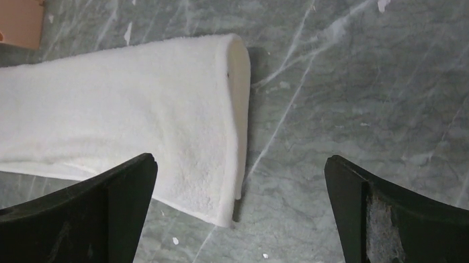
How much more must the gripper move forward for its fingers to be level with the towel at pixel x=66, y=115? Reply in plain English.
Approx. 0.16 metres.
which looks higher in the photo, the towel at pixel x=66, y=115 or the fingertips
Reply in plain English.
In the photo, the towel at pixel x=66, y=115 appears higher than the fingertips.
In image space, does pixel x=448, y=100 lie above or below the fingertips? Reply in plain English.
In the picture, pixel x=448, y=100 is above the fingertips.
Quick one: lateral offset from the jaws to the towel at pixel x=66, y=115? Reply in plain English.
Roughly 0.23 metres to the left.
